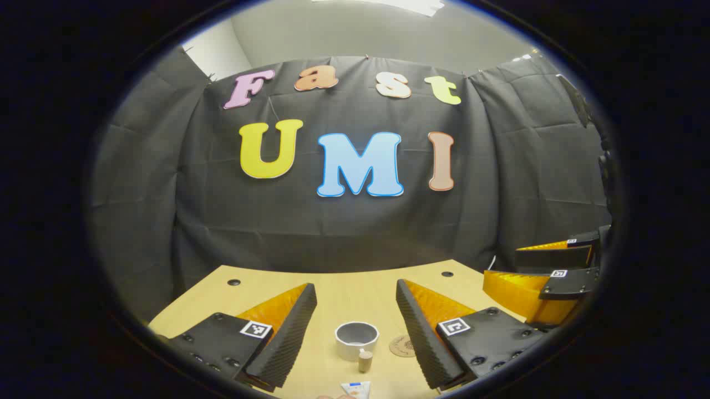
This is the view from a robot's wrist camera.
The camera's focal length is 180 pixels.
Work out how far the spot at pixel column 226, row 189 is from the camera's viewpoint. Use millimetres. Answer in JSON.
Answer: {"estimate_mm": 659}
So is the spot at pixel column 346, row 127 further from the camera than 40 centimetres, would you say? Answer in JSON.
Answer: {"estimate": true}
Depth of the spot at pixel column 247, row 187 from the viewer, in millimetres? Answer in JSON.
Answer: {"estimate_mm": 668}
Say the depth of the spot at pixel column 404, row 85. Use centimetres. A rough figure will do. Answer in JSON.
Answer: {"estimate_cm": 66}
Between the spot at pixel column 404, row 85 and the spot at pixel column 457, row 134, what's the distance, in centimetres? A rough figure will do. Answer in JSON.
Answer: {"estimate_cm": 38}
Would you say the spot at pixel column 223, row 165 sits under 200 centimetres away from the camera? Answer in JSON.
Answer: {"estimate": true}
